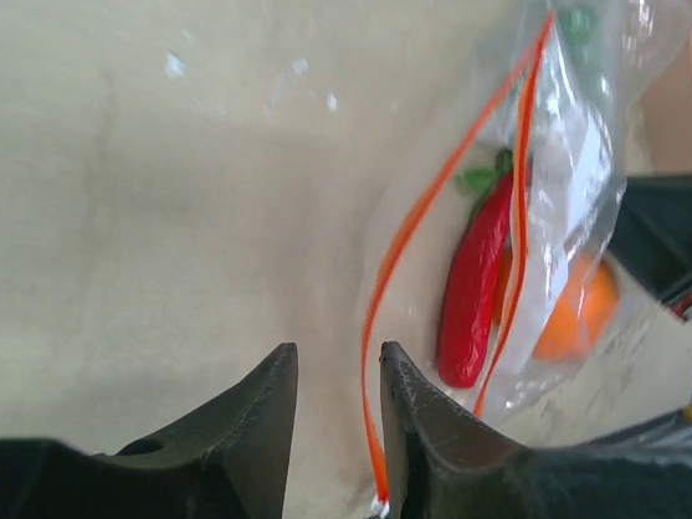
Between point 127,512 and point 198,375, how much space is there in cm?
16.9

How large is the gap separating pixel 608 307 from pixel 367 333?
0.144 m

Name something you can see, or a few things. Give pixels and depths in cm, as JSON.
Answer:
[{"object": "red chili", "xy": [473, 281], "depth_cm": 27.4}, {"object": "orange zip strip", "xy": [418, 215], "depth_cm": 26.9}]

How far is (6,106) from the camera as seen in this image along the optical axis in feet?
0.515

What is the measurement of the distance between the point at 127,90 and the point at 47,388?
11.1cm

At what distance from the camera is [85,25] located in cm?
16.5

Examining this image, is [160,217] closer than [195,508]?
No

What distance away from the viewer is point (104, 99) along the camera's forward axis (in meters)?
0.172

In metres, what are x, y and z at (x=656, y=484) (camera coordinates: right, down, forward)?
(0.020, 0.015, 0.030)

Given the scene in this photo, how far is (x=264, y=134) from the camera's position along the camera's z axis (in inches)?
8.20

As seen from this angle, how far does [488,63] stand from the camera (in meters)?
0.280

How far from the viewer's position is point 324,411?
0.255m

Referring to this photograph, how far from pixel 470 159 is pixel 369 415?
16.0 cm

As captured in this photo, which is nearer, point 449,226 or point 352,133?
point 352,133

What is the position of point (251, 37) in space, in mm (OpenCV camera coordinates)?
(-38, -89, 198)

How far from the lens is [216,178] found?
0.200 metres

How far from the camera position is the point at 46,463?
0.039m

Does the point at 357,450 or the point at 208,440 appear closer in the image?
the point at 208,440
